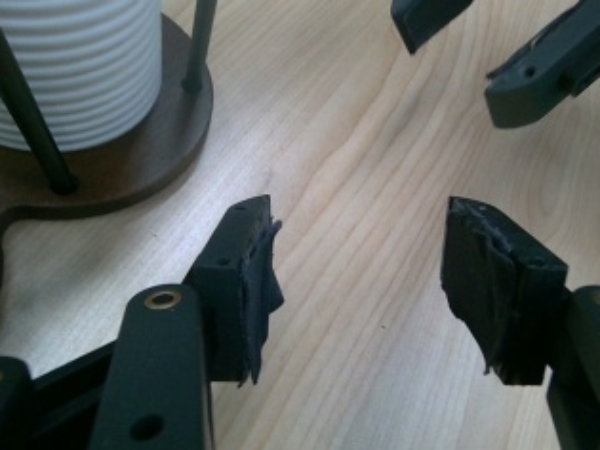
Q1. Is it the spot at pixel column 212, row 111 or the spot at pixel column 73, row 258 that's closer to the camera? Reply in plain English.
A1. The spot at pixel column 73, row 258, by the look of it.

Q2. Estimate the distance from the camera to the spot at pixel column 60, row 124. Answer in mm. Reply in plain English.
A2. 135 mm, roughly.

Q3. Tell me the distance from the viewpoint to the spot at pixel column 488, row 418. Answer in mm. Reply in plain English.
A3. Approximately 162 mm.

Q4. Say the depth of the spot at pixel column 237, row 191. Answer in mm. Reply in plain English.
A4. 173 mm or so.

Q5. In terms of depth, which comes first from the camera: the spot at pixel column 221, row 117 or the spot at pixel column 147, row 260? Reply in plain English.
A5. The spot at pixel column 147, row 260 is closer.

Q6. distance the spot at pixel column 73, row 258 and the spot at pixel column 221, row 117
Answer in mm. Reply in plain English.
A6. I'd say 84 mm.

